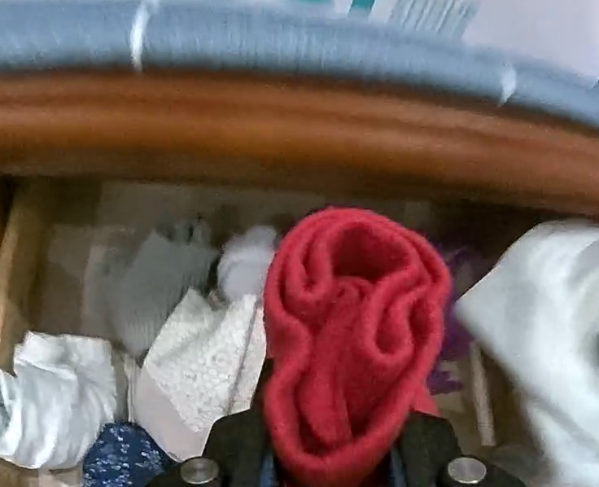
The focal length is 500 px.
The open drawer located at (12, 265) — depth (cm)? No need to be exact. Write numbers in words.
twenty-nine centimetres
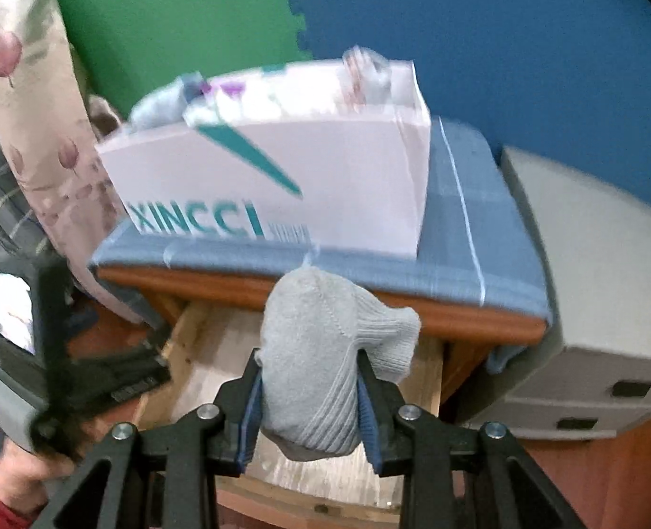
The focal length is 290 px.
The grey underwear located at (327, 359) — depth (cm)? No need to be exact. Write numbers in words.
ten centimetres
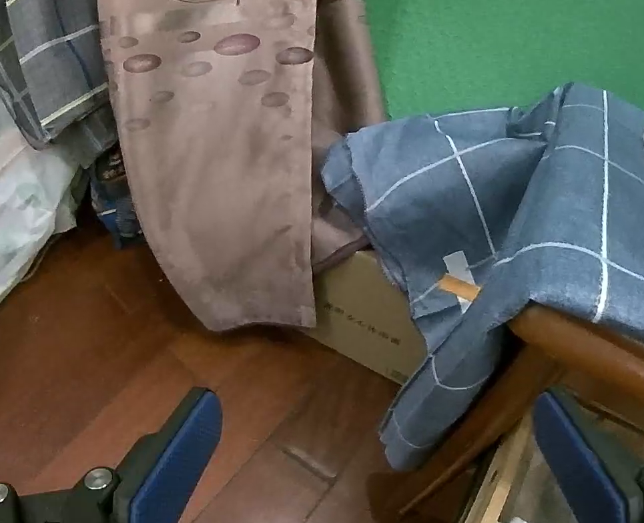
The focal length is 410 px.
The wooden drawer located at (486, 517) — depth (cm)? No need to be exact. Write numbers in words.
twenty-three centimetres
